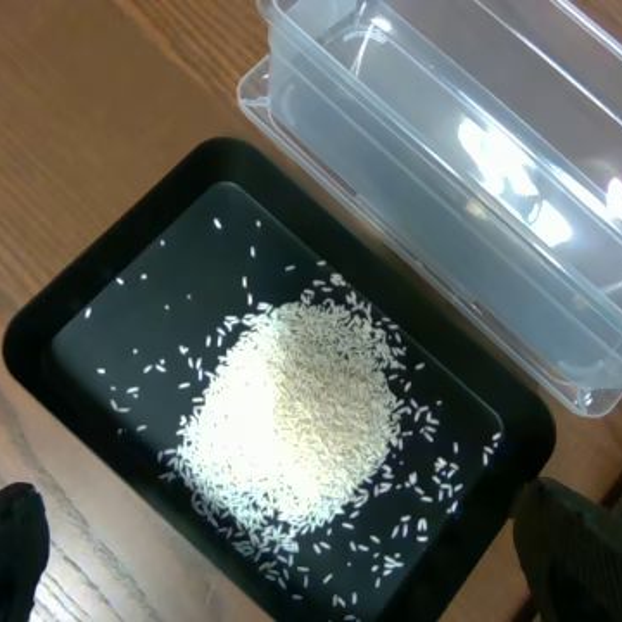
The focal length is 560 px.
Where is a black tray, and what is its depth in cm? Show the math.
Pixel: (190, 241)
Endpoints: (109, 232), (470, 569)
Apparent size = √((470 − 109)² + (569 − 232)²) = 494 px
Physical size ≈ 28.4 cm
Distance from the camera = focal length × physical size ÷ apparent size = 560 × 28.4 ÷ 494 = 32.2 cm
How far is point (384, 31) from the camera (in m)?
0.409
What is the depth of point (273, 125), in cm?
38.2
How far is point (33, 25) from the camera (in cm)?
38.4
